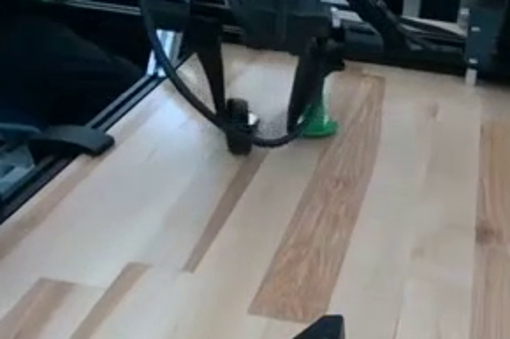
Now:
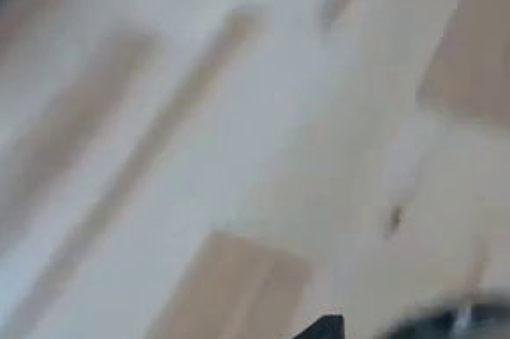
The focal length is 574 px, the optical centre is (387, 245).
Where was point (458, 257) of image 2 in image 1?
out of view
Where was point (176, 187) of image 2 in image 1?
out of view
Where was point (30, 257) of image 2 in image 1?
out of view
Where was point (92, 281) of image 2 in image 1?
out of view
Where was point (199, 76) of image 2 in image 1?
[101, 308]
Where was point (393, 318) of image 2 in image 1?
out of view
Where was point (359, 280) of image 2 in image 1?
out of view
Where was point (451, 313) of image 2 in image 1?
out of view
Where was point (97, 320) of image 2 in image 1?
out of view
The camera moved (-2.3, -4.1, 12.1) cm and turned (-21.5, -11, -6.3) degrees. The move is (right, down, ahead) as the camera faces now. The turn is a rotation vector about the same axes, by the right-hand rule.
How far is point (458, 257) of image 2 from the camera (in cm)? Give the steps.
Same point in image 1: out of view, so can't triangulate
Estimated depth ≈ 18.9 cm
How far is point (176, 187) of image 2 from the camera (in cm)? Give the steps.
Same point in image 1: out of view, so can't triangulate
Estimated depth ≈ 20.2 cm
